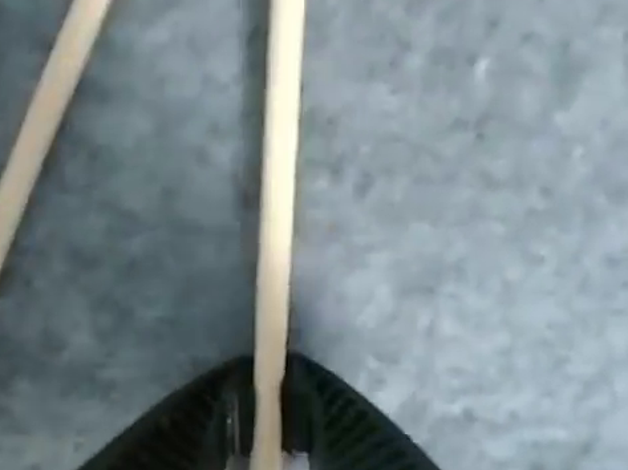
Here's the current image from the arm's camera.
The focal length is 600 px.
Prompt: Quick one: depth of the surface at <77, 367> (cm)?
Response: About 11.6 cm.

Prompt: Could you estimate how far the surface at <23, 264> is from the camera (cm)?
Response: Approximately 11.4 cm.

Prompt: What distance separates the surface at <590, 148> from the camera (cm)?
Response: Its depth is about 10.8 cm.

